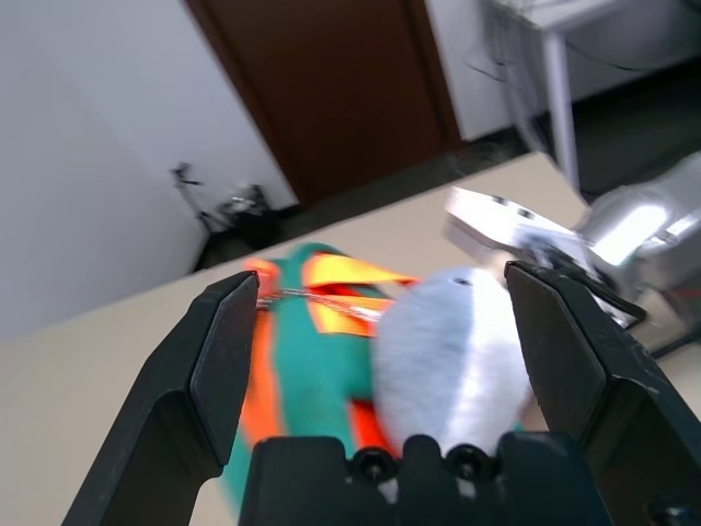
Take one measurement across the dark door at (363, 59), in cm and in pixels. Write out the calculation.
Real size ~ 91.5 cm
Edges: (245, 104), (432, 34)
Size in pixels = sqrt((432 - 245)**2 + (104 - 34)**2) = 200 px
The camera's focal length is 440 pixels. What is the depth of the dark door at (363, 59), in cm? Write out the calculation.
Distance = focal length * real size / size in pixels = 440 * 91.5 / 200 = 201.3 cm
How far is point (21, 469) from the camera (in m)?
0.544
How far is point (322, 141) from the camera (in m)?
2.232
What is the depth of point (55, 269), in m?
1.560
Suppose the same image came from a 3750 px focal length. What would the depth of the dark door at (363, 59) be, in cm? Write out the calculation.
Distance = focal length * real size / size in pixels = 3750 * 91.5 / 200 = 1715.6 cm
